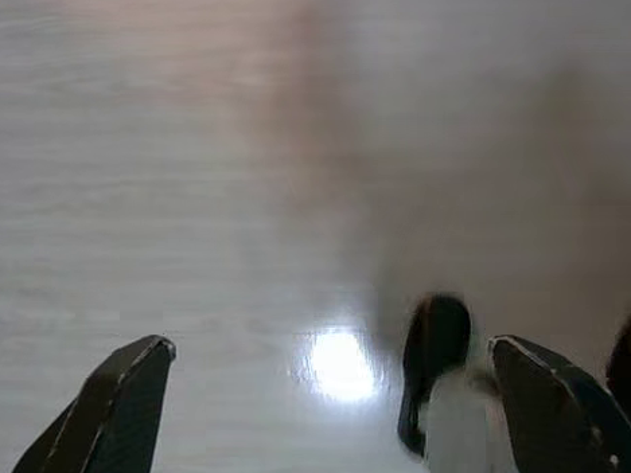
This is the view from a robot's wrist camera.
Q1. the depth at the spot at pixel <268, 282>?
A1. 25.6 inches

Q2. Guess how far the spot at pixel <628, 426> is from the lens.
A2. 3.0 inches

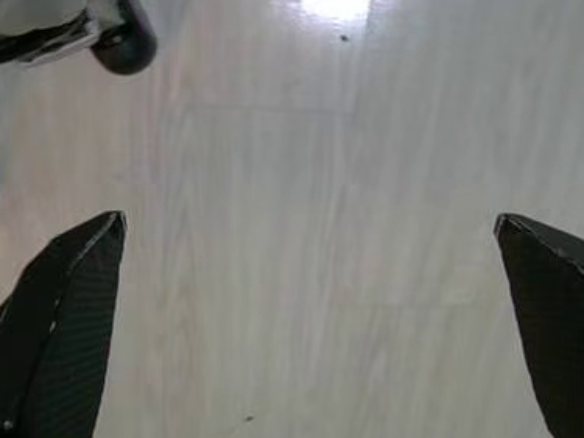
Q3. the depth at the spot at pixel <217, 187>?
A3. 24.9 inches

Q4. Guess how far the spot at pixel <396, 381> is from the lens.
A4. 29.9 inches

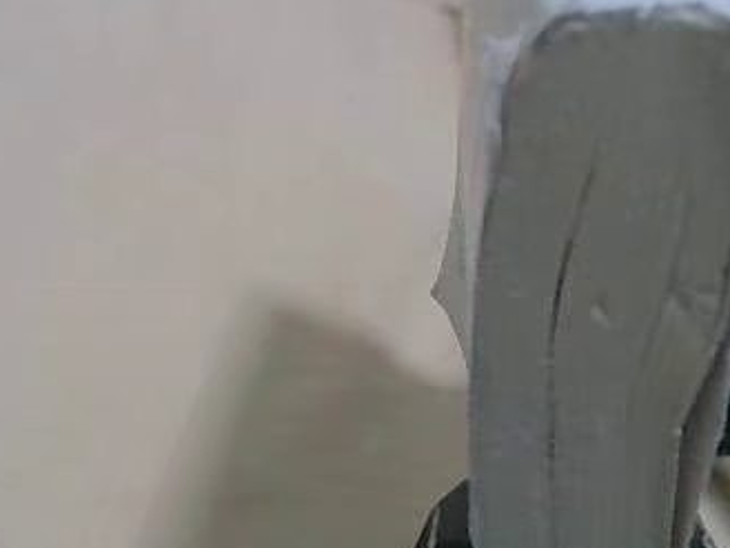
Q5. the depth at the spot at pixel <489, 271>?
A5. 2.4 inches

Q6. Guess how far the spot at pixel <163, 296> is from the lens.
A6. 12.7 inches

